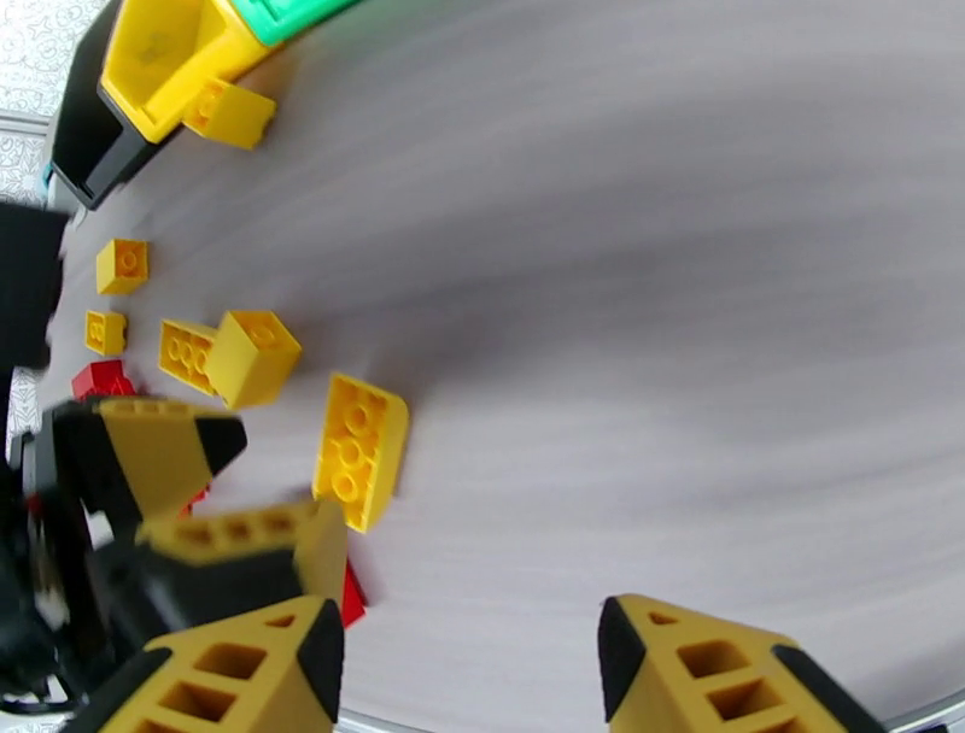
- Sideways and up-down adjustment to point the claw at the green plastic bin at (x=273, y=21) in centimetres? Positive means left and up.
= (10.9, 15.5)
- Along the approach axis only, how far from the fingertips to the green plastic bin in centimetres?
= 20.1
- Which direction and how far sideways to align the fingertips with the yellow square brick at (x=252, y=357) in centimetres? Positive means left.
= 10.7
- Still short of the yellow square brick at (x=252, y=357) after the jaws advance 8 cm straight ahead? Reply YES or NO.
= YES
